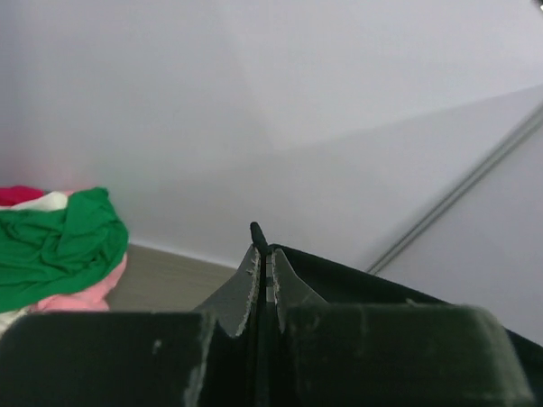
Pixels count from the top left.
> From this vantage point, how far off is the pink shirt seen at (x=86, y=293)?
It's about 646 millimetres away.
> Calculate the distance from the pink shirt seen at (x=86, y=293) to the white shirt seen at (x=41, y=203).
Just about 190 millimetres.
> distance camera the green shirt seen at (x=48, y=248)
The depth is 640 millimetres.
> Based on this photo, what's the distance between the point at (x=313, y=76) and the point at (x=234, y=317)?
The distance is about 708 millimetres.
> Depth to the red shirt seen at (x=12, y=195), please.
693 millimetres.
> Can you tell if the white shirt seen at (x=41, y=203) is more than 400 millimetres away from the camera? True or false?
true
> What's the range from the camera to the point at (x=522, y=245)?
I'd say 837 millimetres.
